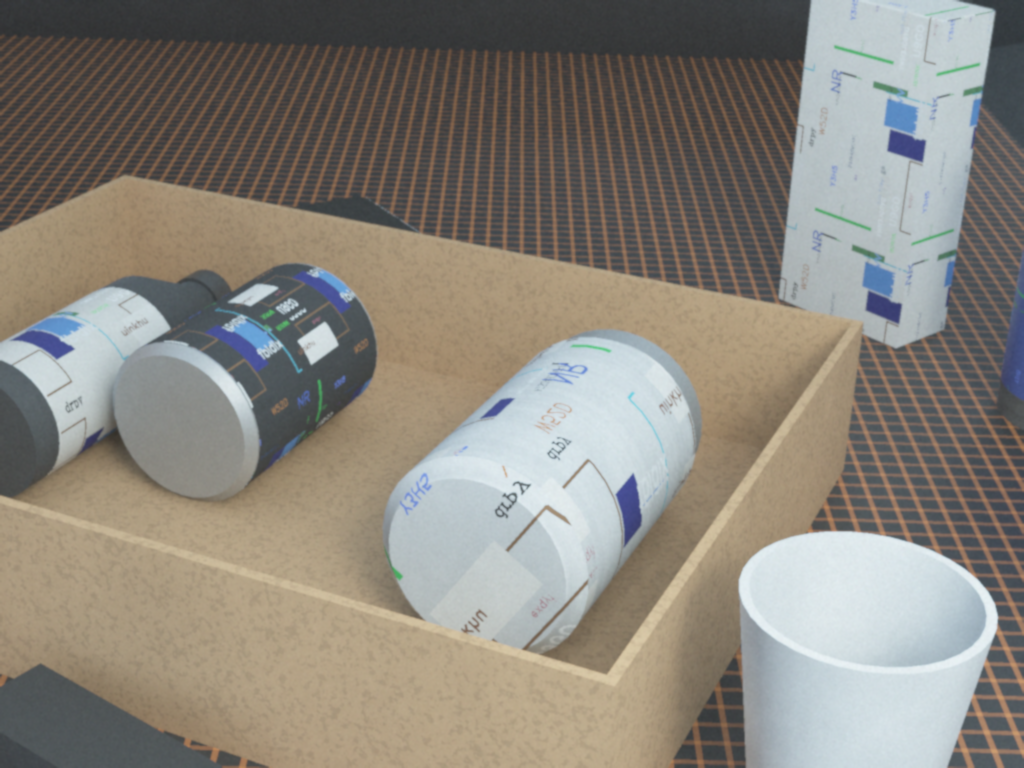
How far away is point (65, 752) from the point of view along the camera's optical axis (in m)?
0.528

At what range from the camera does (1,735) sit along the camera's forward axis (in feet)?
1.760

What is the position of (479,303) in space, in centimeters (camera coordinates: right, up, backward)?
(-1.6, 4.0, -80.2)

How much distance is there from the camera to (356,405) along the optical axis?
795mm

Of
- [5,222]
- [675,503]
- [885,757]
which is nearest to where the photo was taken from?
[885,757]

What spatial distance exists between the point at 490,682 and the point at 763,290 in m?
0.497

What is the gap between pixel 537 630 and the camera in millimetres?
589

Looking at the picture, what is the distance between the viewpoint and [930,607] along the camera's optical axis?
0.517 m

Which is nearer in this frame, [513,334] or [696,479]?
[696,479]

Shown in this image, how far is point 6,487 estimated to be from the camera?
69.9 centimetres

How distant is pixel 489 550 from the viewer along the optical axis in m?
0.584

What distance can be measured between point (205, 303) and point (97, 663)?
27.1 centimetres

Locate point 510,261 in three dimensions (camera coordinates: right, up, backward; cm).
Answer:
(-0.1, 5.9, -78.5)

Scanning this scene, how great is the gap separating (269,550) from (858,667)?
0.957 feet

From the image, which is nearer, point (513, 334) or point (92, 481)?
point (92, 481)

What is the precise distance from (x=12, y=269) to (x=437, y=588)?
0.321 meters

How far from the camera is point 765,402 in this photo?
0.757 metres
